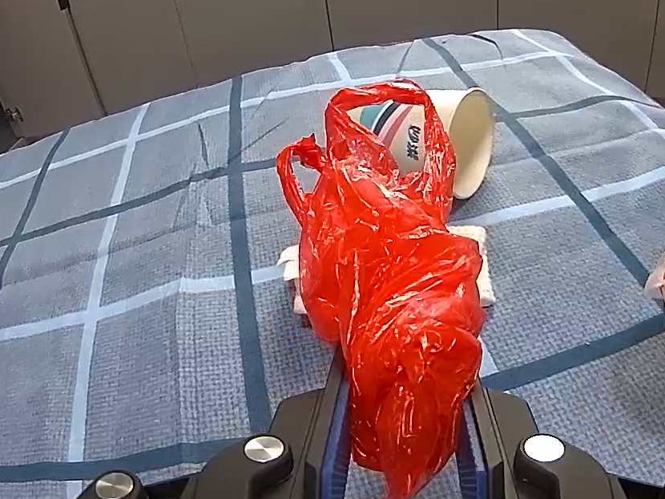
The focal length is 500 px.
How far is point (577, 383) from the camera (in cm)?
20.7
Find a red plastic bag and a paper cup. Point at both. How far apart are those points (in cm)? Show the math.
Red plastic bag: at (387, 281), depth ≈ 11.4 cm
Paper cup: at (467, 118), depth ≈ 28.8 cm
Offset across the image ≈ 9.1 cm
Depth offset = 28.8 - 11.4 = 17.4 cm
Total distance = √(offset across the image² + depth offset²) = √(9.1² + 17.4²) = 19.6 cm
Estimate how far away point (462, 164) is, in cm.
30.3
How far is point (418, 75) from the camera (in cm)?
44.4
